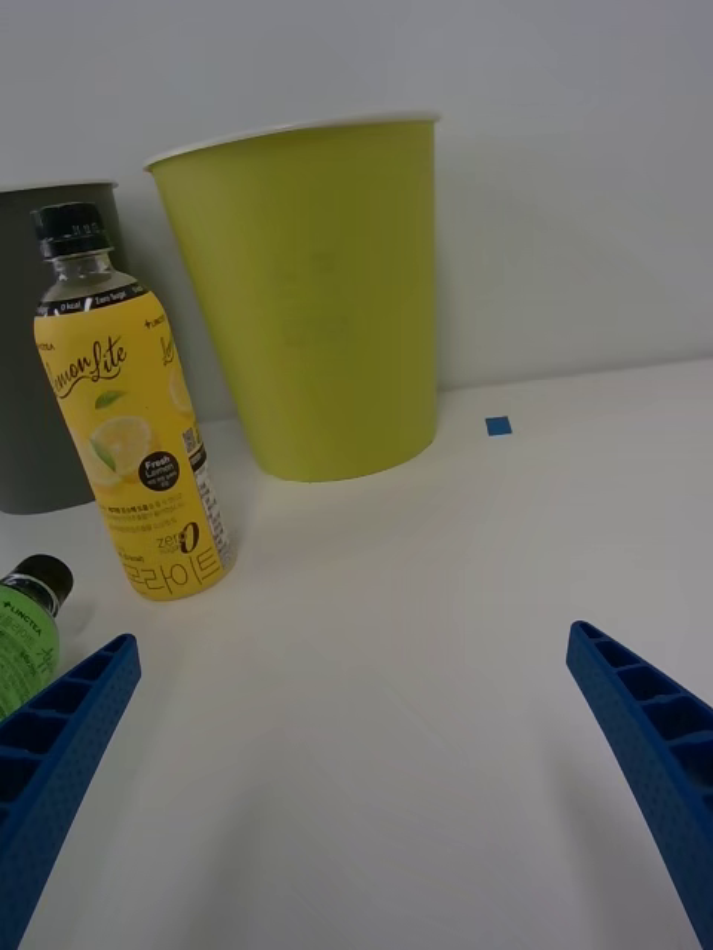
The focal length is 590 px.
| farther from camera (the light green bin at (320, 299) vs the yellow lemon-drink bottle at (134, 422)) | the light green bin |
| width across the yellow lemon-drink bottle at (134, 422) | 6 centimeters |
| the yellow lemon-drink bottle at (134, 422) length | 21 centimeters |
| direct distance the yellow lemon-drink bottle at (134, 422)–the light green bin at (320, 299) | 15 centimeters |
